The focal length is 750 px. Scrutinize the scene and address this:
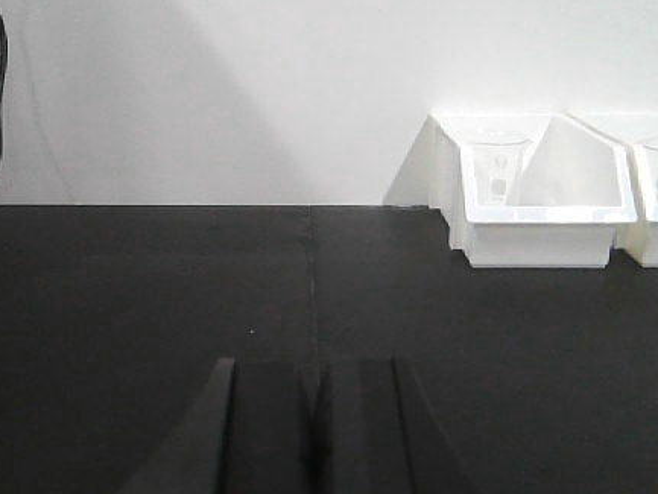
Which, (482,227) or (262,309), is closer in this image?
(262,309)

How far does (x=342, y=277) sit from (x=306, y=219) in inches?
6.62

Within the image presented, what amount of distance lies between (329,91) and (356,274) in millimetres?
263

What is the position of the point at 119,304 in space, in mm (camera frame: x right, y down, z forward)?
(-174, 48, 622)

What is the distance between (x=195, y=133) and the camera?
864 millimetres

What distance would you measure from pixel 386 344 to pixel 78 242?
0.365 meters

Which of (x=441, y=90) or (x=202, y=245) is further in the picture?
(x=441, y=90)

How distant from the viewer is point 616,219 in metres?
0.679

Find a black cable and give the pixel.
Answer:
(3, 52)

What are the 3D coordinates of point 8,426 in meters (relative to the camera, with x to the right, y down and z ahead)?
(-0.195, 0.109, 0.457)

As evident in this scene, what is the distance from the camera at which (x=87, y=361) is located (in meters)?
0.534

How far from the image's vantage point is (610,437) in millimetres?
461

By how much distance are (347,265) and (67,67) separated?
1.310 ft

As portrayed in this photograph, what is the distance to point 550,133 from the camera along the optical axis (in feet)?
2.820

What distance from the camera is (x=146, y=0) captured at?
2.665 ft

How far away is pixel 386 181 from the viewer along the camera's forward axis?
896mm

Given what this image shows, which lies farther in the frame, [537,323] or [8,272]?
[8,272]

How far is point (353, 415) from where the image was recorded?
0.320 ft

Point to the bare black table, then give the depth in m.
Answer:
(72, 344), 0.556 m
